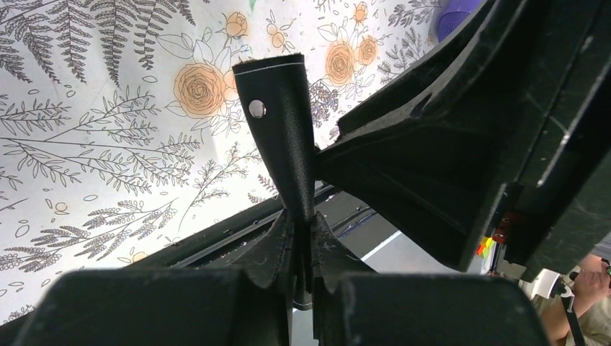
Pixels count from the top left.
Question: Estimate how far from the lens the point at (314, 62) is.
Answer: About 292 millimeters.

Question: Would you say the point at (537, 76) is behind the point at (74, 96), depth-wise, from the camera's view? Reply YES or NO.
Answer: NO.

Question: Is it the point at (590, 264) or the point at (307, 182) that's farther from the camera?
Answer: The point at (590, 264).

